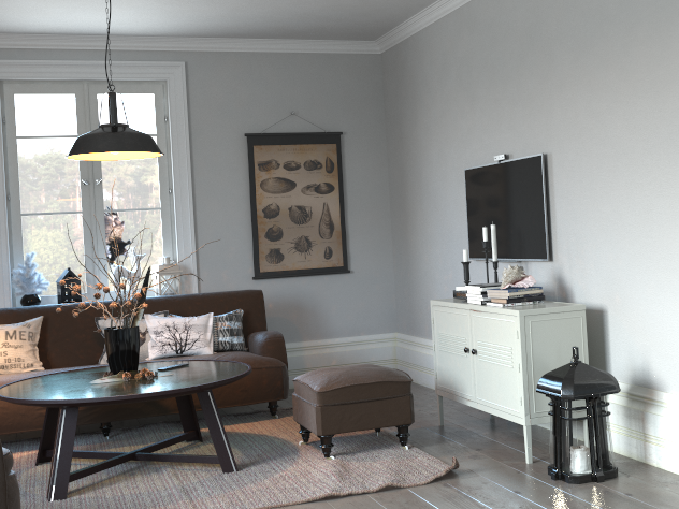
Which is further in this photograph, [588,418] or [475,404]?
[475,404]

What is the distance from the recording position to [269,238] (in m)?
7.49

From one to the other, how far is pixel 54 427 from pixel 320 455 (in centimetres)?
152

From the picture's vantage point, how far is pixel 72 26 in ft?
22.2

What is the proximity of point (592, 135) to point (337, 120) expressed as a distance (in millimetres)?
3185

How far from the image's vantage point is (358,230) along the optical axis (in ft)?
25.4

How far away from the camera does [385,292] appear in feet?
25.6

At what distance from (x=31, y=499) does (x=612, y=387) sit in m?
2.77

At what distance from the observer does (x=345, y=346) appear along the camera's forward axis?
769 cm

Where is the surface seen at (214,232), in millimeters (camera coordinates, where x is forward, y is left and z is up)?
(7406, 955, 170)

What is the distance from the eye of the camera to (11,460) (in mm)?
3733

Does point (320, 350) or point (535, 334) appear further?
point (320, 350)

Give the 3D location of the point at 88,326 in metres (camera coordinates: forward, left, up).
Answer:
(6.53, 1.67, -0.48)

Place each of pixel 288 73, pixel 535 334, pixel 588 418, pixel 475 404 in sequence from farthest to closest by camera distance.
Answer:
pixel 288 73 > pixel 475 404 > pixel 535 334 > pixel 588 418

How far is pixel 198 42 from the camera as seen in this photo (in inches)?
288

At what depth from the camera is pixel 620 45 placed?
4.54 metres

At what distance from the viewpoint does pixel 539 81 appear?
5.31 meters

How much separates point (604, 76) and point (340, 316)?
357 cm

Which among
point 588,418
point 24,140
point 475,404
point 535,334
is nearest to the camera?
point 588,418

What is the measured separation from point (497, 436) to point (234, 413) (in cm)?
200

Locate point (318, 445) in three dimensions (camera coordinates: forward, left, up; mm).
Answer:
(5371, 113, -1064)

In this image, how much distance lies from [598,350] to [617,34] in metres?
1.62
